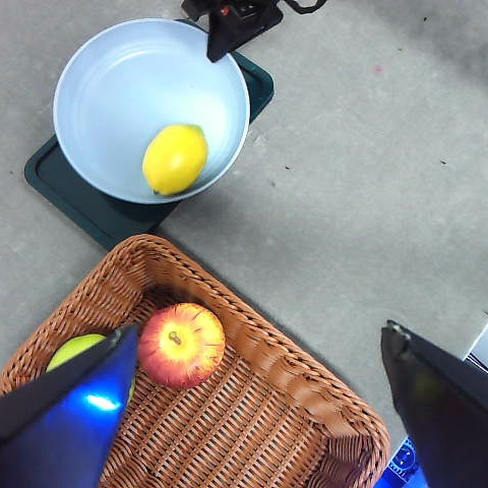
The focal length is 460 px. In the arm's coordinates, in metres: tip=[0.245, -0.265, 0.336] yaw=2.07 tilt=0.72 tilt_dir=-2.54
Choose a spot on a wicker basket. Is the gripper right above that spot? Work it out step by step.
Wicker basket: pixel (233, 427)
Spot straight below the gripper: (293, 390)
Error right in the image ≈ -0.057 m
Error up in the image ≈ -0.031 m
Image right, in the arm's axes = (cos(yaw), sin(yaw)) = (cos(2.07), sin(2.07)) = (-0.479, 0.878)
Image up, in the arm's axes = (-sin(yaw), cos(yaw)) = (-0.878, -0.479)
Move = error right * image right + error up * image up = -0.057 * (-0.479, 0.878) + (-0.031) * (-0.878, -0.479) = (0.055, -0.035) m
New position = tip + move = (0.245, -0.265) + (0.055, -0.035) = (0.300, -0.300) m
Length of the move = sqrt(0.055^2 + (-0.035)^2) = 0.065 m
Lined up (within 0.02 m)? 0.065 >= 0.02, so no
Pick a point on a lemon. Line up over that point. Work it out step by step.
Lemon: pixel (175, 159)
Spot straight below the gripper: (293, 390)
Error right in the image ≈ -0.107 m
Error up in the image ≈ 0.217 m
Image right, in the arm's axes = (cos(yaw), sin(yaw)) = (cos(2.07), sin(2.07)) = (-0.479, 0.878)
Image up, in the arm's axes = (-sin(yaw), cos(yaw)) = (-0.878, -0.479)
Move = error right * image right + error up * image up = -0.107 * (-0.479, 0.878) + 0.217 * (-0.878, -0.479) = (-0.139, -0.198) m
New position = tip + move = (0.245, -0.265) + (-0.139, -0.198) = (0.106, -0.463) m
Length of the move = sqrt((-0.139)^2 + (-0.198)^2) = 0.242 m
Lined up before moving (within 0.02 m)? 0.242 >= 0.02, so no
